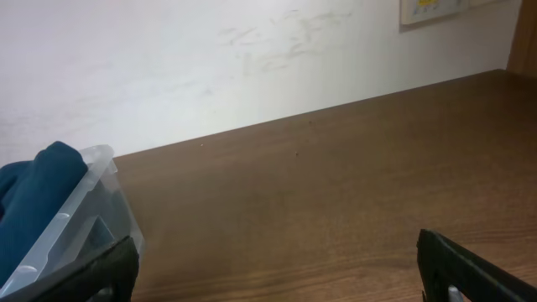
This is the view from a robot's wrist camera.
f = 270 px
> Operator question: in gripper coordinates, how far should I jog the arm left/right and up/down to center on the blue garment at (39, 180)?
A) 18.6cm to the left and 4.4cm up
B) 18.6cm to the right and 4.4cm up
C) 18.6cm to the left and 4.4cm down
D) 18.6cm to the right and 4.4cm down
C) 18.6cm to the left and 4.4cm down
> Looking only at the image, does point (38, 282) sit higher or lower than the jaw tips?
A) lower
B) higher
A) lower
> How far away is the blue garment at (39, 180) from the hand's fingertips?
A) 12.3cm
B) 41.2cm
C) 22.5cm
C) 22.5cm
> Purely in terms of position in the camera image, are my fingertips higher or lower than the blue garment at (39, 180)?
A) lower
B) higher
A) lower
